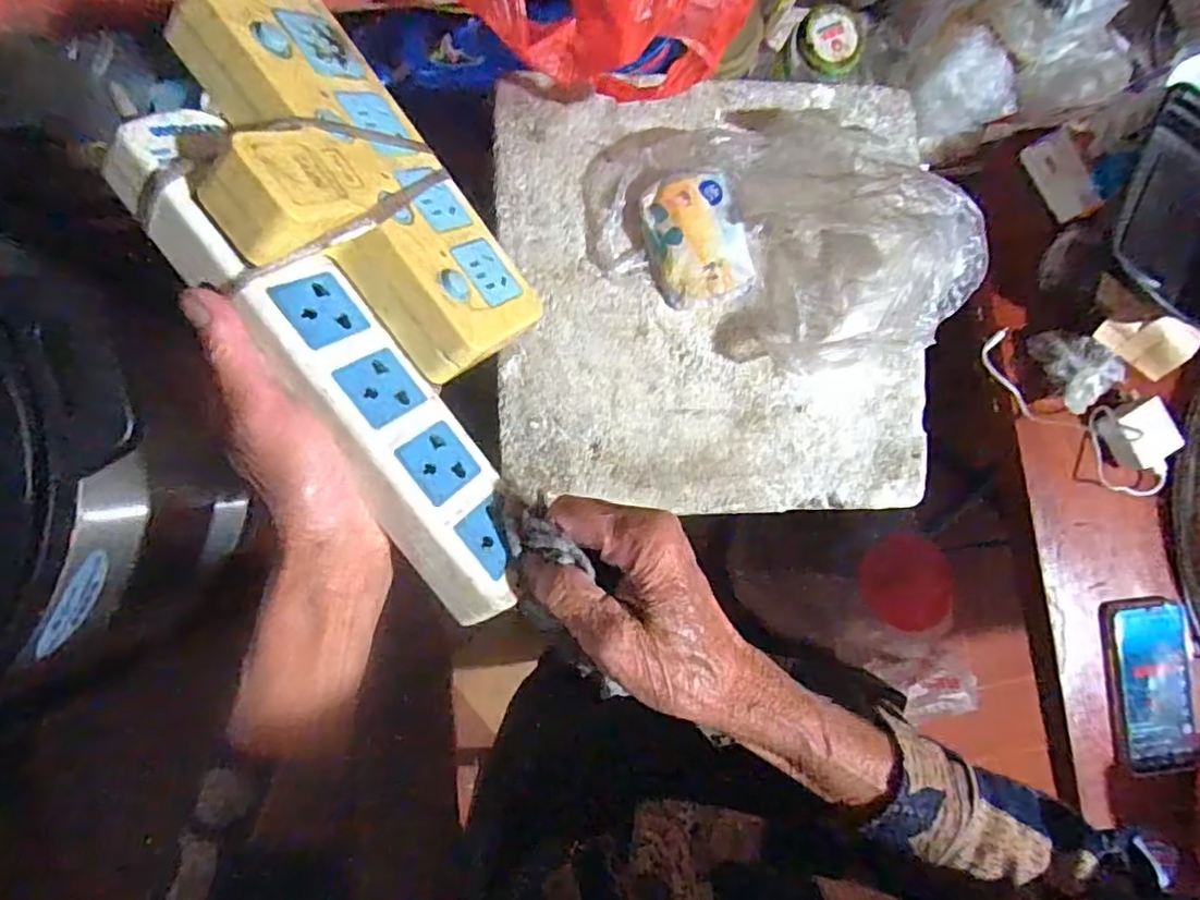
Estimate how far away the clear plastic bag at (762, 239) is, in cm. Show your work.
Edge pixels: (586, 239), (986, 239)
Physical size ≈ 24.0 cm
Apparent size = 986 - 586 = 400 px
Focal length ≈ 660 px
Depth = focal length × physical size / apparent size = 660 × 24.0 / 400 = 39.6 cm
